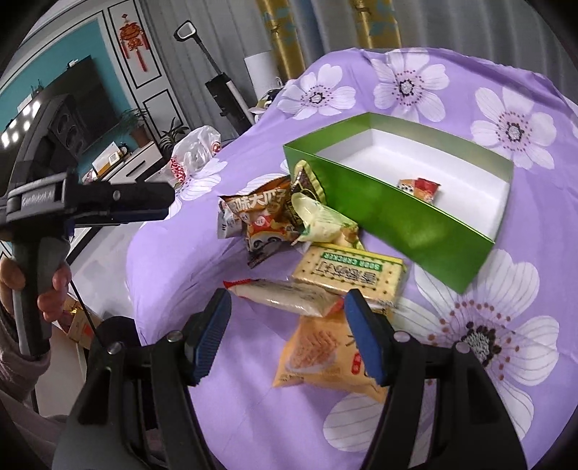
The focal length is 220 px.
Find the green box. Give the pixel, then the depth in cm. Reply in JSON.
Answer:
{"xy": [401, 213], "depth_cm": 17.6}

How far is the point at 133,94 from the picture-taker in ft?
4.75

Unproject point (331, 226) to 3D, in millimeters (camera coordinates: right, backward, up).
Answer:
(40, -213, 9)

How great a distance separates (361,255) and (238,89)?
1.59 m

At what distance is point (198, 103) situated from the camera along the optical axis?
1689 millimetres

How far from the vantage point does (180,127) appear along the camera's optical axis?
196.7 centimetres

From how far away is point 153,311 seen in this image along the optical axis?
0.777 ft

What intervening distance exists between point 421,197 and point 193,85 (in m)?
2.12

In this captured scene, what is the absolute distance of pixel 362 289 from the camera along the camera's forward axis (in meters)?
0.18

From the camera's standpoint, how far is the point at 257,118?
0.69 m

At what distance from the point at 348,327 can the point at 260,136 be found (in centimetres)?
51.9

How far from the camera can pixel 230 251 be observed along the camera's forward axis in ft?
0.91

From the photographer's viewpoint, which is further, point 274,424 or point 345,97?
point 345,97

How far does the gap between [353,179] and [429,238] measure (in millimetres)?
92

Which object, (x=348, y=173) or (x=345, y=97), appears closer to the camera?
(x=348, y=173)

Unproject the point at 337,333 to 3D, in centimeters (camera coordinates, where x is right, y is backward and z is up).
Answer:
(3.4, -14.8, -7.0)

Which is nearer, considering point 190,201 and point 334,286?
point 334,286

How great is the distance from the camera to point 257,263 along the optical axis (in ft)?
0.83
